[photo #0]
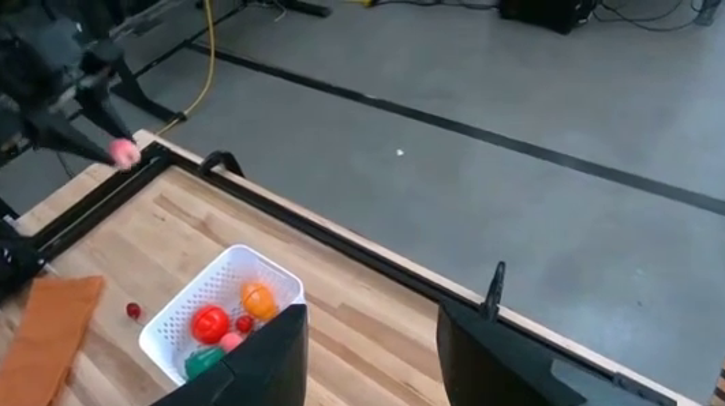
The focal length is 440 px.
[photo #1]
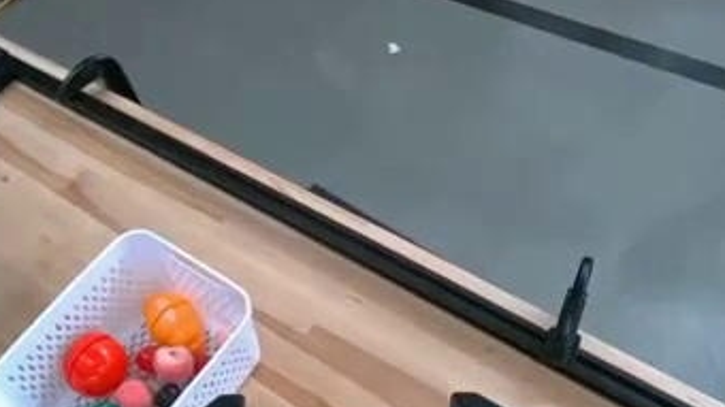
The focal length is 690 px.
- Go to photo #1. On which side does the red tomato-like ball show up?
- Left.
